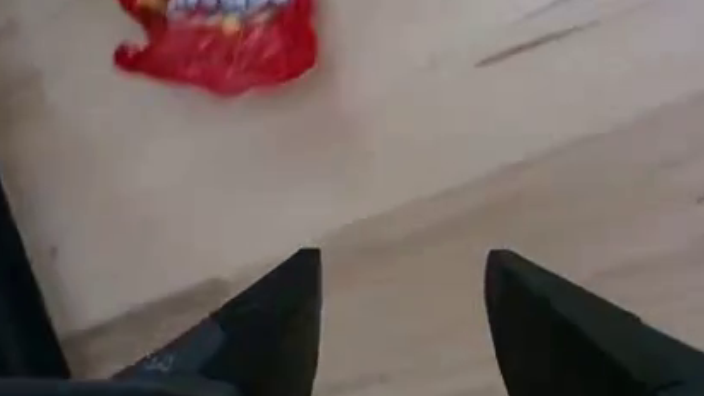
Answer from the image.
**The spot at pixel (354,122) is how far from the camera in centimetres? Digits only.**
21.5

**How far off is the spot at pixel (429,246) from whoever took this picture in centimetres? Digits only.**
21.5

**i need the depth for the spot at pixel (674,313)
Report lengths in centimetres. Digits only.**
20.3

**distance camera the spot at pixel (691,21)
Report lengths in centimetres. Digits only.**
19.3

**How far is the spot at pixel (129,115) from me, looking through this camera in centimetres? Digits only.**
23.0

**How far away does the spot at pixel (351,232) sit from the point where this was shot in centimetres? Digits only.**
21.9

